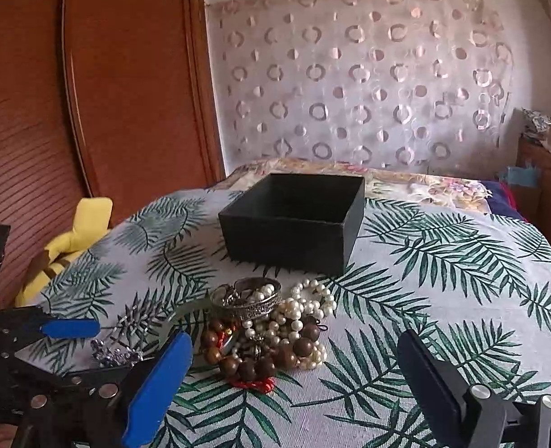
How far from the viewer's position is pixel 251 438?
0.423 ft

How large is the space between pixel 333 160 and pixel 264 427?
2.176 meters

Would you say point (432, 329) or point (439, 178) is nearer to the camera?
point (432, 329)

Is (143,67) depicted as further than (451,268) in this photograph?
Yes

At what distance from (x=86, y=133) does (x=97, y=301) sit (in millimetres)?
796

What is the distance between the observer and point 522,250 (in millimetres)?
241

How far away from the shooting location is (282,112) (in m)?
2.135

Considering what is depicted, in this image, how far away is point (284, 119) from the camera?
7.079 ft

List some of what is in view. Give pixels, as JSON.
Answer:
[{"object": "red cord", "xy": [258, 385]}]

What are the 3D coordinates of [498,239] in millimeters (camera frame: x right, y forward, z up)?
(281, 268, -10)

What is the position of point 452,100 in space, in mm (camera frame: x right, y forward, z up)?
(1234, 1567, 942)

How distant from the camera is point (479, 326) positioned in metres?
0.169

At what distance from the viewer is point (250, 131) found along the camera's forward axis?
7.558 ft

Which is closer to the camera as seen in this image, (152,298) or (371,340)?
(371,340)

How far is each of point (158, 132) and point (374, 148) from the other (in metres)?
1.550

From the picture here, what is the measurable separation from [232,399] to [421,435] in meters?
0.125

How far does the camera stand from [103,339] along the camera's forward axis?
215 mm

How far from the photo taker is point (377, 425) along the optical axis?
0.125 metres
